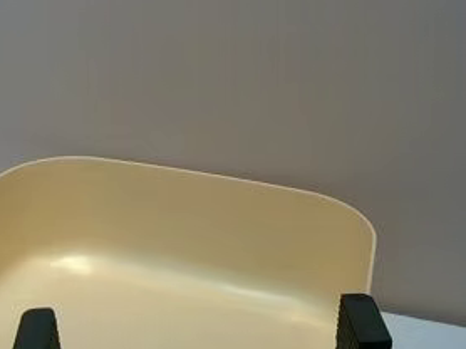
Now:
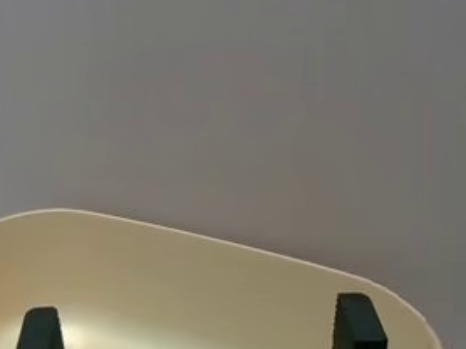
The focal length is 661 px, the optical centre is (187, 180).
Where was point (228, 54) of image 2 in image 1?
[204, 17]
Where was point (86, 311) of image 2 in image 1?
[85, 243]
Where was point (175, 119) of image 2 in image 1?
[164, 73]
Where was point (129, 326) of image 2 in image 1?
[129, 252]
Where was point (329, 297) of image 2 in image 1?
[288, 208]
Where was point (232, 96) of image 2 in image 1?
[207, 50]
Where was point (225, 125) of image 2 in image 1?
[203, 74]
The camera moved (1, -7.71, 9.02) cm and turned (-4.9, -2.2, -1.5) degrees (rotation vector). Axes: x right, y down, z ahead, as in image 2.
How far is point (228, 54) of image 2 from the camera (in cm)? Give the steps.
Same point in image 1: (204, 17)
Lens distortion: small
With the camera's turn undone = (204, 17) rotated by (4.9, 2.2, 1.5) degrees = (235, -44)
Disparity in y = -44 − 54 = -98 px
Pixels from centre = -44 − 180 = -224 px
Depth = (focal length × move down − pixels from centre × move ahead) / disparity = (661 × (-7.71) − (-224) × 9.02) / (-98) = (-5096.31 − (-2020.48)) / (-98) = -3075.83 / (-98) = 31.4 cm
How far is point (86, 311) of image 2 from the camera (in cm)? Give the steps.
Same point in image 1: (85, 243)
Lens distortion: small
With the camera's turn undone = (85, 243) rotated by (4.9, 2.2, 1.5) degrees = (110, 184)
Disparity in y = 184 − 311 = -127 px
Pixels from centre = 184 − 180 = 4 px
Depth = (focal length × move down − pixels from centre × move ahead) / disparity = (661 × (-7.71) − 4 × 9.02) / (-127) = (-5096.31 − 36.08) / (-127) = -5132.39 / (-127) = 40.4 cm
